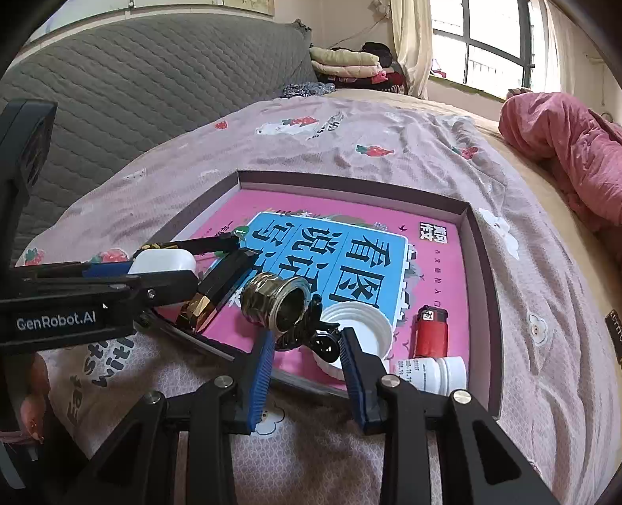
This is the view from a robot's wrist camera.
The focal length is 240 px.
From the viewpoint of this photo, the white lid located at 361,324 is 150 millimeters away.
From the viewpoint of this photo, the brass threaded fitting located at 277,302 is 134 millimeters away.
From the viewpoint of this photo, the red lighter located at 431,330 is 138 millimeters away.
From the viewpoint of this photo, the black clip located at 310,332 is 128 millimeters away.
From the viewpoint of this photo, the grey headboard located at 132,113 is 421 millimeters away.
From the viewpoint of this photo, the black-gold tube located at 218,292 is 165 millimeters away.
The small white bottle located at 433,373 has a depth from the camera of 96 millimeters.
